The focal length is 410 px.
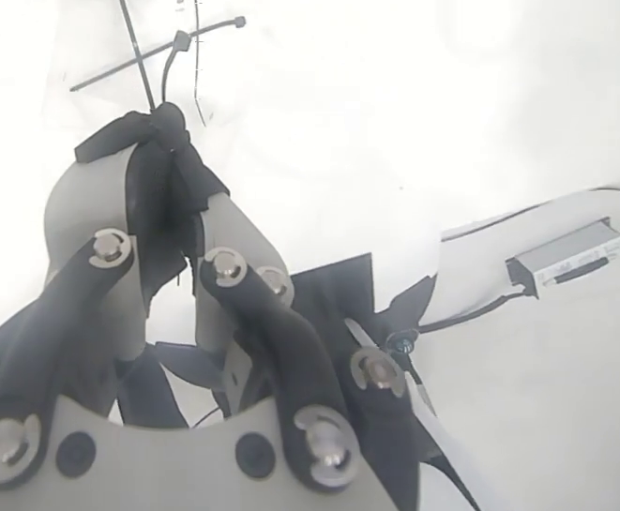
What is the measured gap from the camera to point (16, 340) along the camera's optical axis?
0.225ft

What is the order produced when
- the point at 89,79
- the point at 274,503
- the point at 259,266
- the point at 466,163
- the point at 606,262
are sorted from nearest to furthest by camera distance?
1. the point at 274,503
2. the point at 259,266
3. the point at 89,79
4. the point at 466,163
5. the point at 606,262

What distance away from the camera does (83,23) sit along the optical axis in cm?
16.6

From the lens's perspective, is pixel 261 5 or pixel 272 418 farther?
pixel 261 5

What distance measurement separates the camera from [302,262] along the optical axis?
12.77 inches

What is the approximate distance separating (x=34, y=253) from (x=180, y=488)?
0.24 metres

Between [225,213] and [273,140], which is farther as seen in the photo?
[273,140]

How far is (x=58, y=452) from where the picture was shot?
2.41 inches

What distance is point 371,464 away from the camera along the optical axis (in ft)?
0.26

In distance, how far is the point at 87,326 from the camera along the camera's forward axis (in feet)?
0.25

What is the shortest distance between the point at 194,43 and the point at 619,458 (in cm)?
297.9

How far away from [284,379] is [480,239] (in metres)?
1.42

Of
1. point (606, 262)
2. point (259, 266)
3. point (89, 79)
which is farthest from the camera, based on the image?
point (606, 262)

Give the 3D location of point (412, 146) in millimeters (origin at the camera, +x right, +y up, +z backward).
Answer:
(59, 71, -286)

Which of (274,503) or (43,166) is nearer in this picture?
(274,503)

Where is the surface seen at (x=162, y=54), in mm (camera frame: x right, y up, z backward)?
(-73, 103, -191)

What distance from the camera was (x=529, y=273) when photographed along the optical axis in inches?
58.55

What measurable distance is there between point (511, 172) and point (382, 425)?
0.929ft

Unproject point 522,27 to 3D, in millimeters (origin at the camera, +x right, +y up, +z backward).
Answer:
(111, 127, -255)

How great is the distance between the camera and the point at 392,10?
0.22 meters

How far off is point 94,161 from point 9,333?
0.05 metres

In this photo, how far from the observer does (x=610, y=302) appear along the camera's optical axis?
179.8cm

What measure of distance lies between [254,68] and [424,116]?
0.11m
